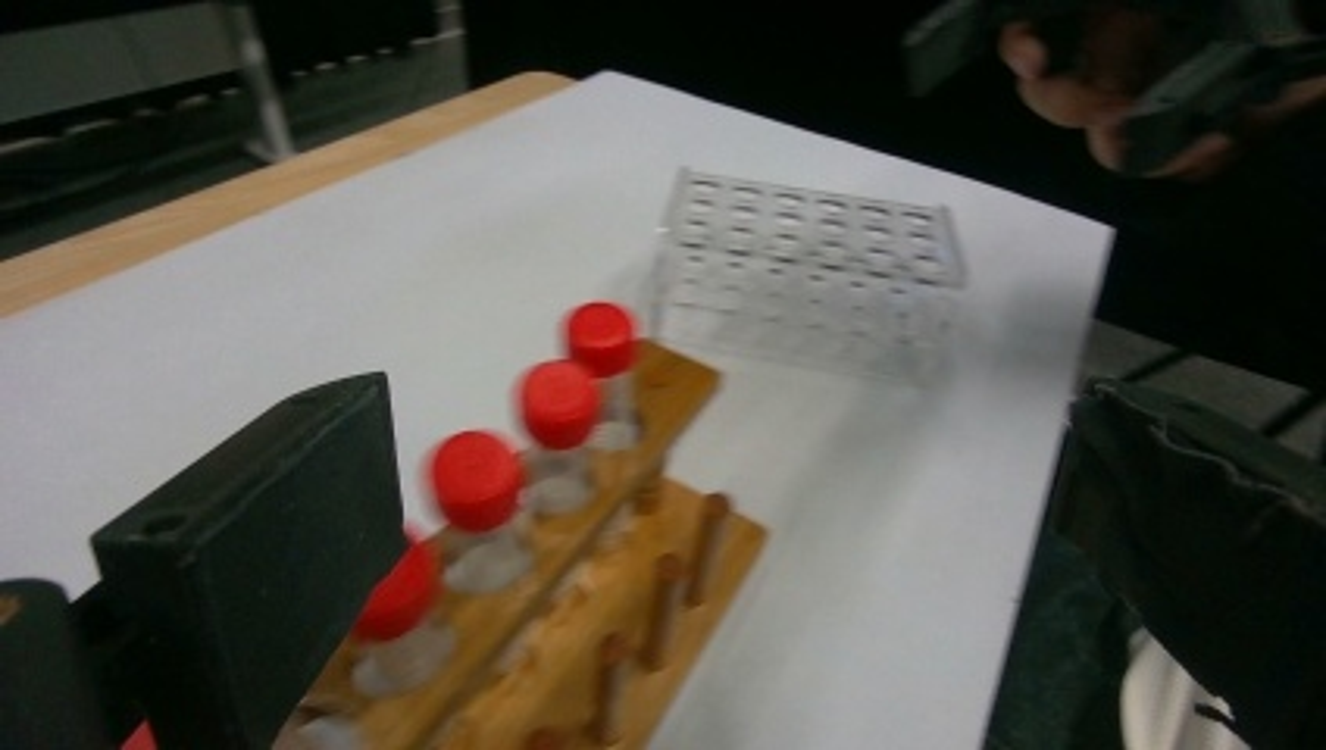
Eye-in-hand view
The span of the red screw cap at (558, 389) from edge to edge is 1.9 centimetres.
